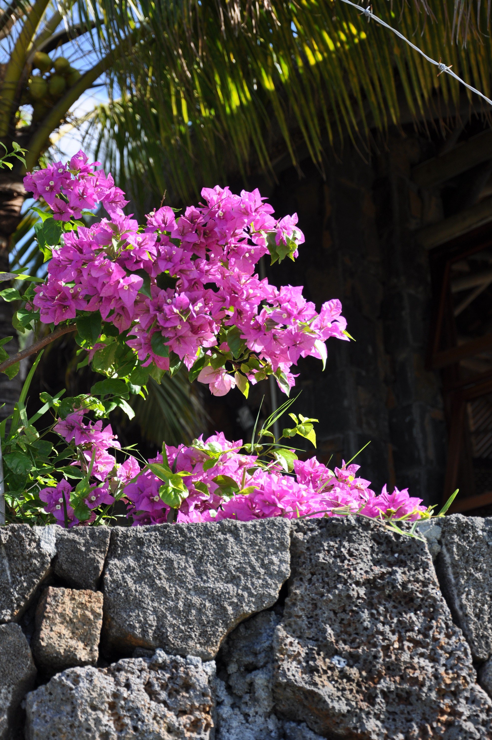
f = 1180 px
In this picture, how far from the camera is the cluster of pink flowers @ x=211, y=485 in feet? Number only. 7.6
Need the grey stone block @ x=190, y=582's length. Answer in feet. Number only. 1.1
The pink petal cluster @ x=192, y=267 length in feet? Number only. 2.2
What's the depth of the grey stone block @ x=190, y=582 in this frame in feet? Number only. 6.9
